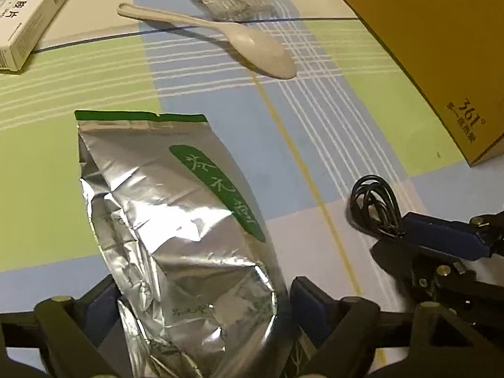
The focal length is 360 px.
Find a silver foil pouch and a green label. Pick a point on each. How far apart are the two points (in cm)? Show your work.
Silver foil pouch: at (173, 212), depth ≈ 13.6 cm
Green label: at (194, 158), depth ≈ 15.5 cm
Offset in the image plane ≈ 2.4 cm
Depth offset = 15.5 − 13.6 = 1.9 cm
Distance = √(offset in the image plane² + depth offset²) = √(2.4² + 1.9²) = 3.1 cm
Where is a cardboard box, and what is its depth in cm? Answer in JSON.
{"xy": [498, 60], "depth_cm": 17.0}
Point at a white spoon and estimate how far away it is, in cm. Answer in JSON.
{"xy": [252, 43], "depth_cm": 23.6}
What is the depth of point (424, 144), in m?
0.23
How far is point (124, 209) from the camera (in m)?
0.14
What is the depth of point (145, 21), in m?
0.26
